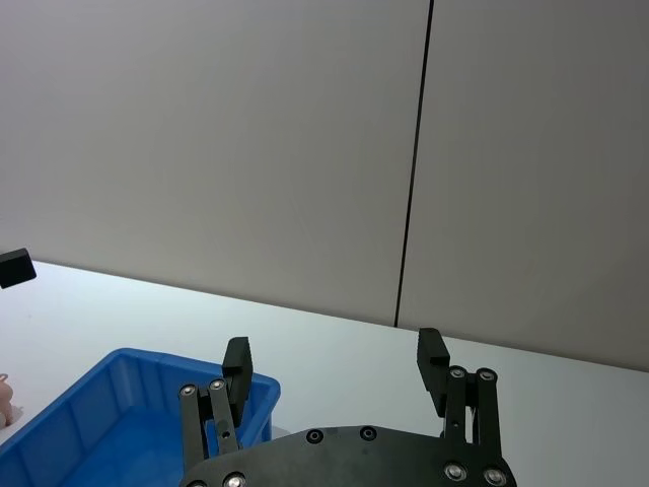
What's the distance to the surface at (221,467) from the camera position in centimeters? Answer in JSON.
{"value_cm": 10.6}
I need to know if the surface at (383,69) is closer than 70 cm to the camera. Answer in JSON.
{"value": true}
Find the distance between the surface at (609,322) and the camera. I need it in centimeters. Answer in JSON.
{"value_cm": 48.6}
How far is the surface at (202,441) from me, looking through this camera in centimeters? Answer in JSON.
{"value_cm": 12.8}
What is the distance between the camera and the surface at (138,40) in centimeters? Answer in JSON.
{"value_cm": 53.7}
